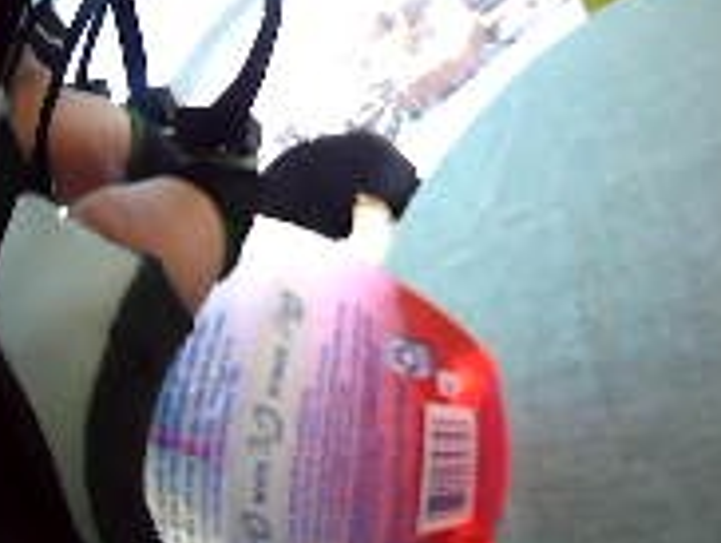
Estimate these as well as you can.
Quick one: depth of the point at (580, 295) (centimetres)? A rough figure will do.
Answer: Around 13 centimetres.
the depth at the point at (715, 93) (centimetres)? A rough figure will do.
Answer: About 8 centimetres.
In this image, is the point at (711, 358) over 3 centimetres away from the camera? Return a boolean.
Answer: true
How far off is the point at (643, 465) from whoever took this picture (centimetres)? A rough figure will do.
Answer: Maybe 7 centimetres.
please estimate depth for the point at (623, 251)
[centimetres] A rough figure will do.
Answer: 11 centimetres, roughly.
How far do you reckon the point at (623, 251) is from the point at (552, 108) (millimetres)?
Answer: Just about 151 millimetres.
